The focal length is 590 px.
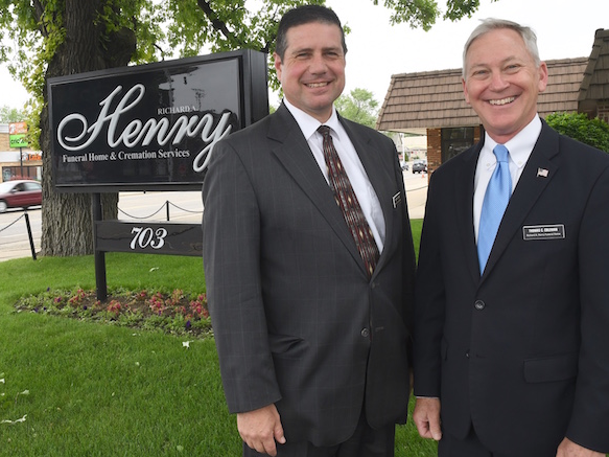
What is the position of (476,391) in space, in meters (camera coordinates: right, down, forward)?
(0.58, 0.55, 2.01)

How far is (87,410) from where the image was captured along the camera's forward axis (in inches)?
169

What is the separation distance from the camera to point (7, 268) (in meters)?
10.4

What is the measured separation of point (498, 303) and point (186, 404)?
302 centimetres

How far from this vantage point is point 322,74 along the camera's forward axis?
2.24 m

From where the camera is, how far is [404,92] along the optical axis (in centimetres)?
1970

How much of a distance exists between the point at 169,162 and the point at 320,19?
15.6 feet

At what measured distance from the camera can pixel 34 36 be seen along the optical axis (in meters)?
11.1

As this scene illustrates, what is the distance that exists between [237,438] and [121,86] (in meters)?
4.68

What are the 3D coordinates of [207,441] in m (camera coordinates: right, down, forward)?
(-0.62, 1.37, 3.77)

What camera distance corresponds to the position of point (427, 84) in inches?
766

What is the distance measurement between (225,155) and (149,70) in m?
5.08

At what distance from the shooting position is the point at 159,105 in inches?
263

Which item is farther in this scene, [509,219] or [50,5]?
[50,5]

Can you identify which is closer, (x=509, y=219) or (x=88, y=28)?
(x=509, y=219)

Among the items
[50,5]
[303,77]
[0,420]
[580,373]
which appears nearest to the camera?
[580,373]

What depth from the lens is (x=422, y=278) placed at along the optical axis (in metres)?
2.27

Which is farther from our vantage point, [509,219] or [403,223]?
[403,223]

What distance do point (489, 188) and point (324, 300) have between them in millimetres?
685

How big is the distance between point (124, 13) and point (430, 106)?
36.5 ft

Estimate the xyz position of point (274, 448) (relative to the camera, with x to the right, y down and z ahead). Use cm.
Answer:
(-11, 76, 204)

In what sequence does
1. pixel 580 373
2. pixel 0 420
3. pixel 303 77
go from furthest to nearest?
1. pixel 0 420
2. pixel 303 77
3. pixel 580 373

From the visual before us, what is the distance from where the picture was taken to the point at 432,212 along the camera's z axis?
224 centimetres
